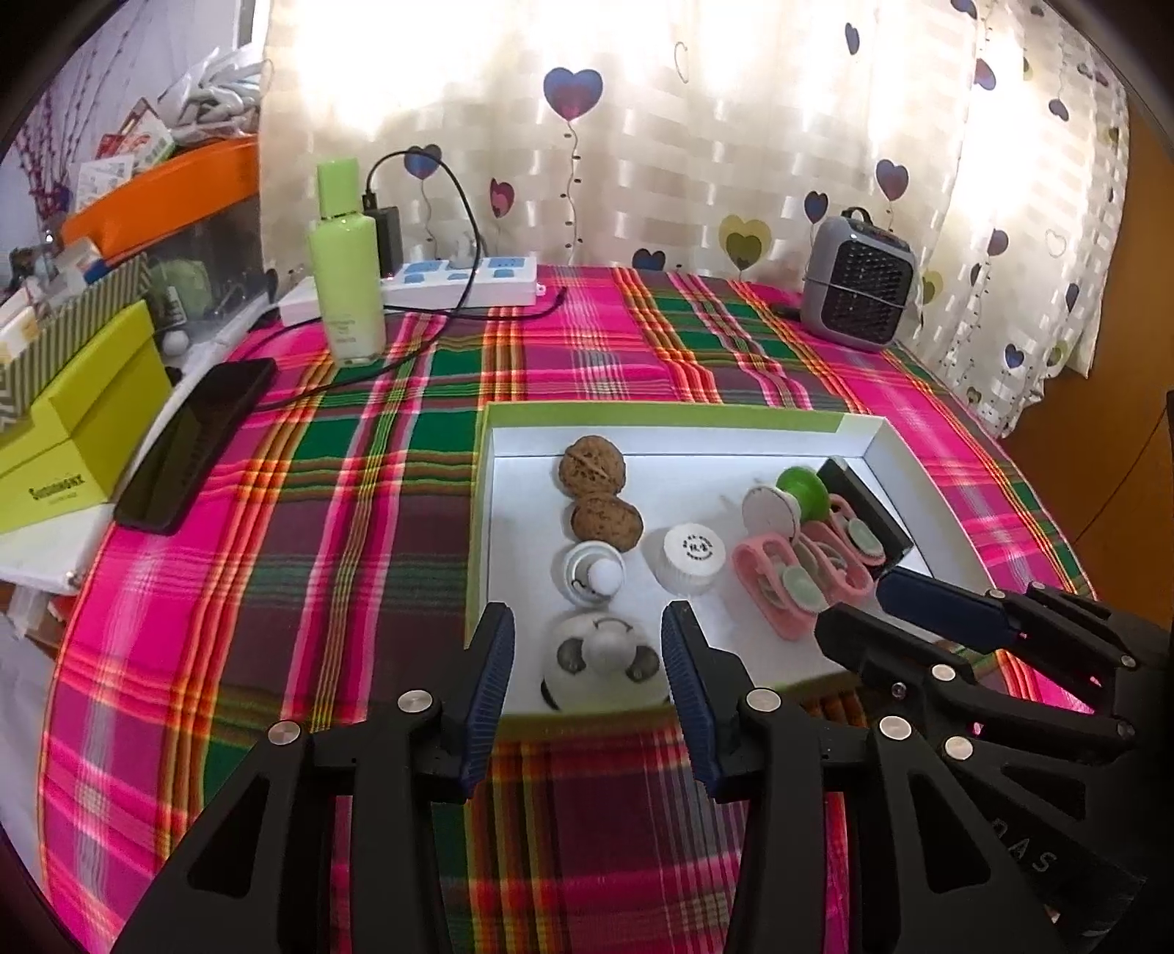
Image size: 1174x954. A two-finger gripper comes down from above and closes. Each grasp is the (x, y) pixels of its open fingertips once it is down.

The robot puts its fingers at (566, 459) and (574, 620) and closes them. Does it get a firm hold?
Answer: No

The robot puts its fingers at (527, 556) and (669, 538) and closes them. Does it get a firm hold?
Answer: No

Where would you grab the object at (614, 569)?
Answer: [[528, 521], [666, 515]]

